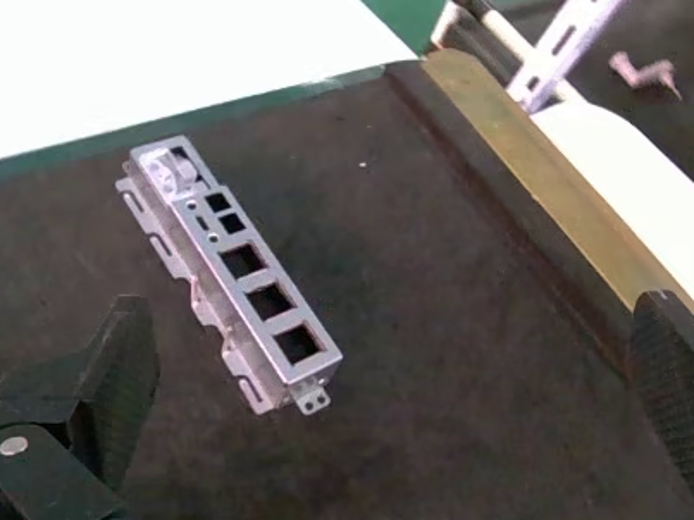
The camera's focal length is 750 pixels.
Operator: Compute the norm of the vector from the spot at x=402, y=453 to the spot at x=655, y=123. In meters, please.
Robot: Roughly 0.983 meters.
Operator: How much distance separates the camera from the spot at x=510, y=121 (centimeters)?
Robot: Around 41.4 centimeters.
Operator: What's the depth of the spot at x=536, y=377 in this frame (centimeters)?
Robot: Roughly 33.6 centimeters from the viewpoint.
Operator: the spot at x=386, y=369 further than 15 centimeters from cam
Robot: Yes
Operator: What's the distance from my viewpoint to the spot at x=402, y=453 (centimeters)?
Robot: Depth: 29.9 centimeters.
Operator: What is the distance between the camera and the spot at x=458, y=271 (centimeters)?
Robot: Somewhere near 35.4 centimeters.
